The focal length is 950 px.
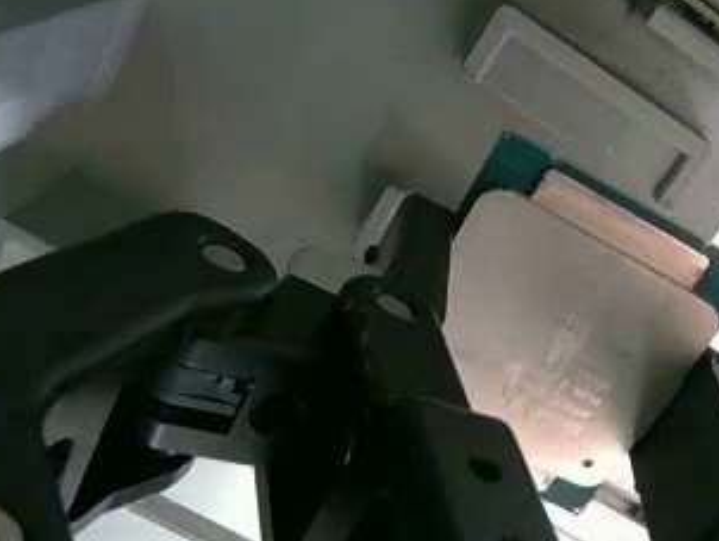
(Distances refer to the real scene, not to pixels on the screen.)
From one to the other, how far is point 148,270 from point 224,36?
13.5 centimetres

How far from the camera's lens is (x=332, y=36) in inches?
8.78

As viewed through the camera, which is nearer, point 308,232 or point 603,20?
point 603,20

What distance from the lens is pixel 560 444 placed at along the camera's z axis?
14.5 cm

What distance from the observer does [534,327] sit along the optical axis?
13.8 centimetres

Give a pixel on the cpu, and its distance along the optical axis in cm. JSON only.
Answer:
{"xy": [586, 334], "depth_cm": 13.8}

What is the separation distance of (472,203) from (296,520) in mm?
54

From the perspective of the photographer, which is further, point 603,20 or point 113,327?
point 603,20

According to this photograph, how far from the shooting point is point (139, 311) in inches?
3.75

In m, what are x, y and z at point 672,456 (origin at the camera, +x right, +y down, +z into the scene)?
(0.047, 0.028, 0.135)

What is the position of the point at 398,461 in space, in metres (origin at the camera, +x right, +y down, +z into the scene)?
(0.004, 0.018, 0.086)

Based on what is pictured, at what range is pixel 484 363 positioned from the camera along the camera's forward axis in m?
0.141

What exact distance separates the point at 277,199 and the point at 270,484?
0.449 feet

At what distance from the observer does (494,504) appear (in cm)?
8.0

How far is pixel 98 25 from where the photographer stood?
0.215 metres

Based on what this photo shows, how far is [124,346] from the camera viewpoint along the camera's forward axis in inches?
3.60

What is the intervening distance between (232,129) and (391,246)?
0.356 ft

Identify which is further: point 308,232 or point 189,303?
point 308,232
